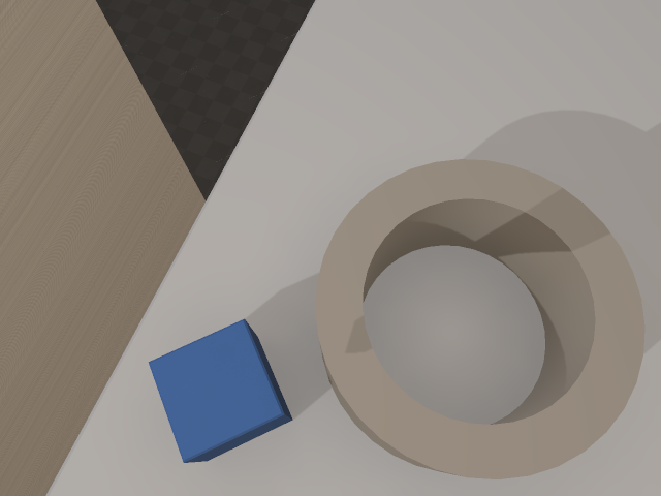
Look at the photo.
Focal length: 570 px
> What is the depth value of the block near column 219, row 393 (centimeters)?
19.0 cm
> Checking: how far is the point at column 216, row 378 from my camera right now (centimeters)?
19.2 cm
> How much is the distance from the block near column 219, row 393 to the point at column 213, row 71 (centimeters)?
113.2 cm
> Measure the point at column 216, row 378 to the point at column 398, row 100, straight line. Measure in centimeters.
15.5 cm
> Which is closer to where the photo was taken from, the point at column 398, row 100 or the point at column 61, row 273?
the point at column 398, row 100
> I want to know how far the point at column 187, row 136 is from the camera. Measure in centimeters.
116.4 cm
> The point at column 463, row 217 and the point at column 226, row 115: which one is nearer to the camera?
the point at column 463, row 217
